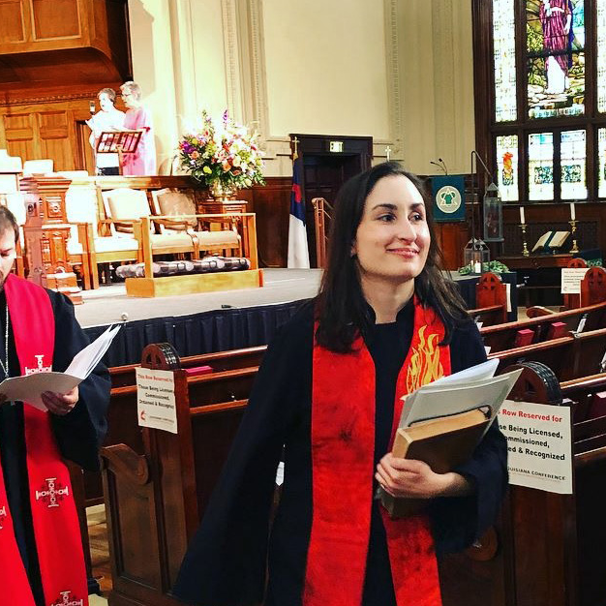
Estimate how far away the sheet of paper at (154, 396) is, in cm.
352.3
